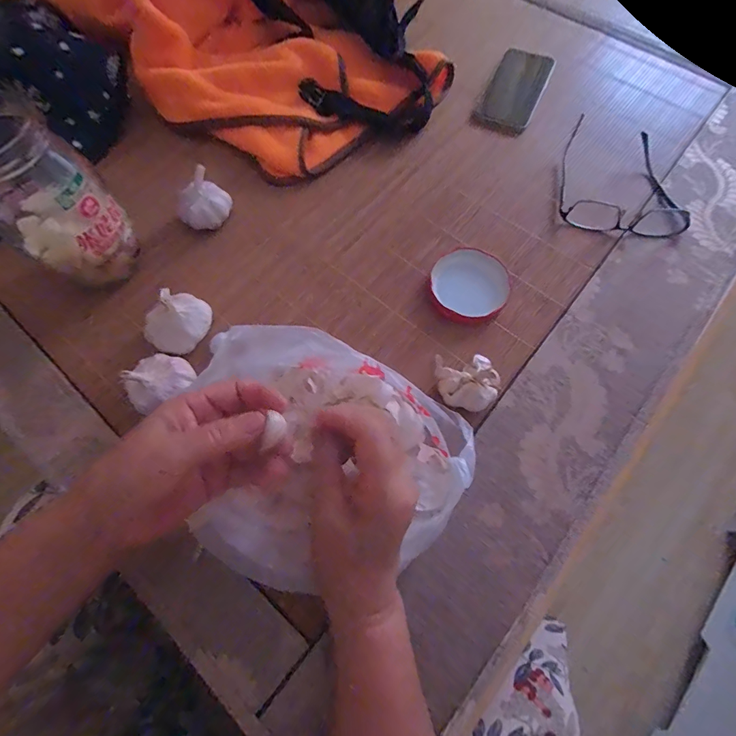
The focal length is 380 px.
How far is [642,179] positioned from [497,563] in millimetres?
471

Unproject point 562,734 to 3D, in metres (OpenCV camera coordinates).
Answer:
(0.191, 0.360, 0.378)

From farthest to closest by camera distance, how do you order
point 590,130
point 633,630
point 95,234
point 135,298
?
point 633,630
point 590,130
point 135,298
point 95,234

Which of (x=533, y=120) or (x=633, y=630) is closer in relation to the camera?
(x=533, y=120)

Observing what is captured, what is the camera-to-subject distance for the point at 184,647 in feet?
0.948

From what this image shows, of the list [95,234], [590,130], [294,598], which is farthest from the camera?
[590,130]

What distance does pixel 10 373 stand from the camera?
0.383m

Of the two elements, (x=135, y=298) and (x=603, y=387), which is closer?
(x=603, y=387)

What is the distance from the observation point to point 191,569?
0.308 metres

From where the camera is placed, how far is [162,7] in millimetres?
475

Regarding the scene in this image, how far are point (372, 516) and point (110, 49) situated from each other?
62.2 centimetres

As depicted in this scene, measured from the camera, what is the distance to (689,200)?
451 millimetres

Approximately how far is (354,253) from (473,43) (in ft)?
1.348

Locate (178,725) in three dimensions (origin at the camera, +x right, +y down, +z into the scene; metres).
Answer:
(-0.177, 0.332, 0.358)

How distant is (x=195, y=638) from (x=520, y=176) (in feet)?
1.875

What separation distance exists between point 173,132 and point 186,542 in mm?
482

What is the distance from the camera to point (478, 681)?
0.283 m

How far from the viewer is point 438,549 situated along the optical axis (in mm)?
315

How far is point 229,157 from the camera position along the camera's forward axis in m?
0.467

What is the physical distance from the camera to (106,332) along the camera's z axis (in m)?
0.399

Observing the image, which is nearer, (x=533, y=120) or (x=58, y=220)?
(x=58, y=220)

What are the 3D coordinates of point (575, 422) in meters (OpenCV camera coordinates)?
(0.190, 0.050, 0.352)

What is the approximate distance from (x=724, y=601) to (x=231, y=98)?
110.8 cm
